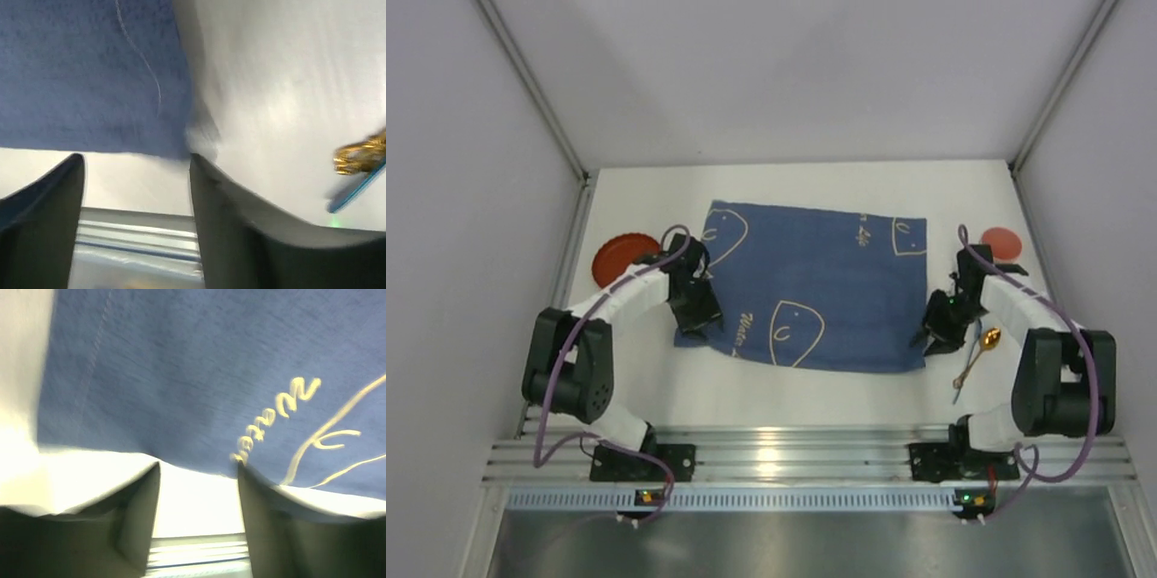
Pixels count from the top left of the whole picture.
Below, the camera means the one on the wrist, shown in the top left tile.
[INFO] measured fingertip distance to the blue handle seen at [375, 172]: 115 mm
